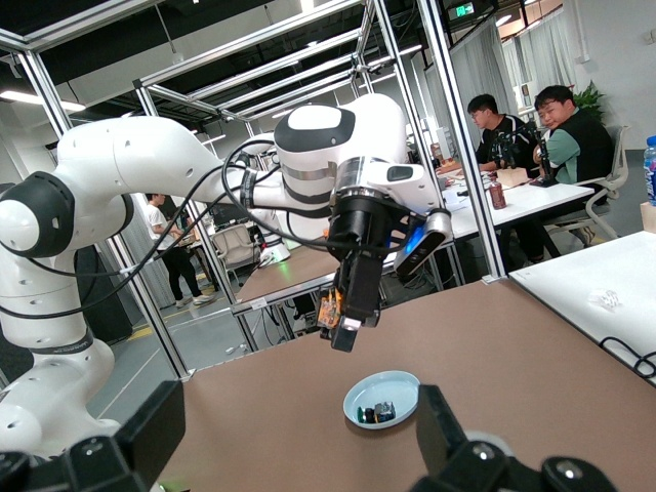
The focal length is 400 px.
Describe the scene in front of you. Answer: A white robot arm with a black gripper reaches over a brown tabletop, where a small pale dish holds some little dark objects. Behind it, a metal frame stands around the work area, and two people sit at a white table. Another person stands further back in the lab-like room.
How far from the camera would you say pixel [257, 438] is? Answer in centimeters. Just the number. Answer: 94.4
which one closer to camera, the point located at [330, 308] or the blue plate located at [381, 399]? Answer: point located at [330, 308]
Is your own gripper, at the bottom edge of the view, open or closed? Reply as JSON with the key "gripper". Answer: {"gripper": "open"}
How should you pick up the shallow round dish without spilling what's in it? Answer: Grip the rim gently and keep it level.
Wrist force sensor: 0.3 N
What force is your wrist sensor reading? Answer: 0.3 N
